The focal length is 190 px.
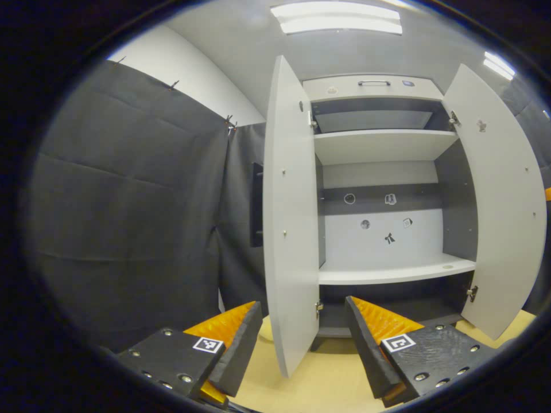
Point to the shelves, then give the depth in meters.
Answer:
[394,274], 0.401 meters

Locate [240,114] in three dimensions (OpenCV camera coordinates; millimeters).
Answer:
(-507, -1369, 2117)

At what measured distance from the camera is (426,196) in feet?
1.84

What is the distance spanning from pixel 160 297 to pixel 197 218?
0.53 m

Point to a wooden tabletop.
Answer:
[325,384]

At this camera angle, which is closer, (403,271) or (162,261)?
(403,271)

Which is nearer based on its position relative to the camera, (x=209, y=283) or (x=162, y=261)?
(x=162, y=261)

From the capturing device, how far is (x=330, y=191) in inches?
28.71

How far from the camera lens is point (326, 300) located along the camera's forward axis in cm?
64.3

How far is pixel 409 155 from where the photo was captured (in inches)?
21.46

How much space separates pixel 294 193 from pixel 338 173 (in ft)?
1.61

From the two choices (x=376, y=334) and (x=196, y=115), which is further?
(x=196, y=115)

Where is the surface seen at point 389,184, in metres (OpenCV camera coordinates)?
(0.454, -0.102, 0.631)

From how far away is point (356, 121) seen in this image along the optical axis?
2.010 ft

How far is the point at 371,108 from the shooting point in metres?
0.50

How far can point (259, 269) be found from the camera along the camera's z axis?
3.221ft

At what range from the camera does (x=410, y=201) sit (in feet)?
1.93

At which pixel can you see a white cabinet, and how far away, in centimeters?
(382, 146), 51.9 centimeters

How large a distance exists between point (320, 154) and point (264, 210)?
0.48 m

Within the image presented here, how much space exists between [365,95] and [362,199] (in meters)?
0.46
